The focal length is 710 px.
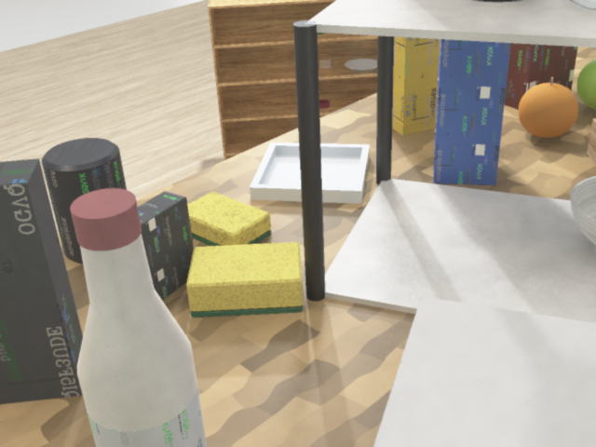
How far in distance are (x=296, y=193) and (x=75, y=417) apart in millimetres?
369

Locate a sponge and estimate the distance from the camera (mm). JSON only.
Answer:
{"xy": [227, 222], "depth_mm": 727}

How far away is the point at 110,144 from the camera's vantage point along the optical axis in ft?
2.304

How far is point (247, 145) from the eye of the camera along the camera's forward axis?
2.912 meters

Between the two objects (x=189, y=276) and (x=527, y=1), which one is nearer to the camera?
(x=527, y=1)

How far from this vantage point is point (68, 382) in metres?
0.545

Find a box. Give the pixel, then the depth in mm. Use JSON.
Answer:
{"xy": [469, 111], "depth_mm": 787}

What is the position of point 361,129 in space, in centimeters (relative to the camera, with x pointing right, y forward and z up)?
(8.9, 99.1, 13.0)

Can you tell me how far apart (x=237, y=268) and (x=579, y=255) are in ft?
1.070

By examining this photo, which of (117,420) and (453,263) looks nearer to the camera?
(117,420)

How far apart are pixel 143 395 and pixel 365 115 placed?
74.8 cm

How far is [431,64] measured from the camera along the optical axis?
3.057 ft

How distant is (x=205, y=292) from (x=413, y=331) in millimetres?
215

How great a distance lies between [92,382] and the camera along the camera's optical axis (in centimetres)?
35.5

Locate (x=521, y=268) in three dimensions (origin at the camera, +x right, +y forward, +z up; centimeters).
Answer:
(20.9, 66.7, -4.2)

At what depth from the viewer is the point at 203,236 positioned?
2.421ft

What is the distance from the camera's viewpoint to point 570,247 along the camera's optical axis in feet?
2.281

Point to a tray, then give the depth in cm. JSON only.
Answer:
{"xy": [335, 168], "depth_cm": 88.1}

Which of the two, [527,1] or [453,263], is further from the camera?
[453,263]

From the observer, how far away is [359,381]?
0.554 m
